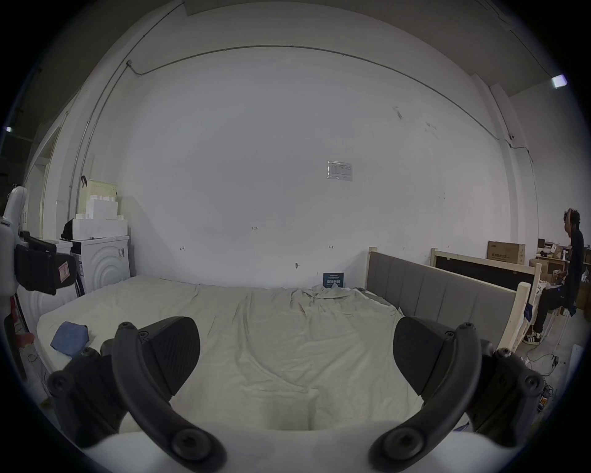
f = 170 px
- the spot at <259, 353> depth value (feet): 1.8
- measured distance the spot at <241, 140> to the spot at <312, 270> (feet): 4.1
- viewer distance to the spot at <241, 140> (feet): 4.2
